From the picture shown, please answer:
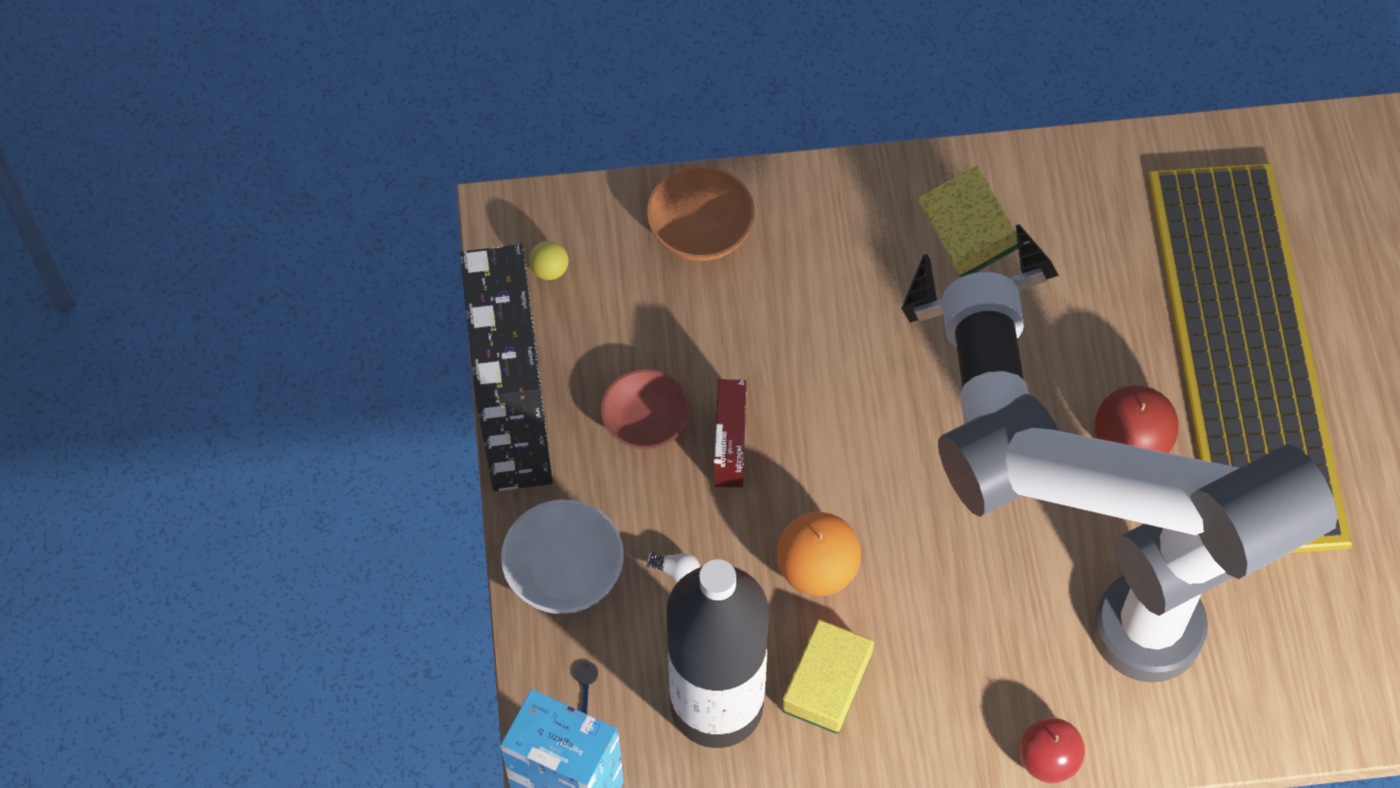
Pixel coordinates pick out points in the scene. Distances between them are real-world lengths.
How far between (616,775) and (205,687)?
46.65 inches

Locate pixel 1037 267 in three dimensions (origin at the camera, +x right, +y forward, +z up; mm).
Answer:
(309, 2263, 116)

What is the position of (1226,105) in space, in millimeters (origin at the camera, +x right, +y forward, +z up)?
(783, 3680, 429)

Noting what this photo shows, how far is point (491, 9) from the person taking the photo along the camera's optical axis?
3764mm

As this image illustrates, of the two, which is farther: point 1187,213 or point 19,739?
point 19,739

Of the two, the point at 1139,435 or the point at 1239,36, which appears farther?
the point at 1239,36

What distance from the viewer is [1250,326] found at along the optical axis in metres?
2.49

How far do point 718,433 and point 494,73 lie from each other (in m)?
1.46

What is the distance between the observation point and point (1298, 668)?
2342 millimetres

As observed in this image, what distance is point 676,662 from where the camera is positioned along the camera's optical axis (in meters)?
2.16

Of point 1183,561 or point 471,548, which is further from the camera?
point 471,548

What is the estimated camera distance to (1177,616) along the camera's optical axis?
7.365 feet

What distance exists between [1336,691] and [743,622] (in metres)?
0.62

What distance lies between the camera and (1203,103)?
3.68 metres

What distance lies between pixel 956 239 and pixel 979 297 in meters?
0.10

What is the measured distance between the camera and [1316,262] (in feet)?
8.34

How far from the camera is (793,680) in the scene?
2.30 meters
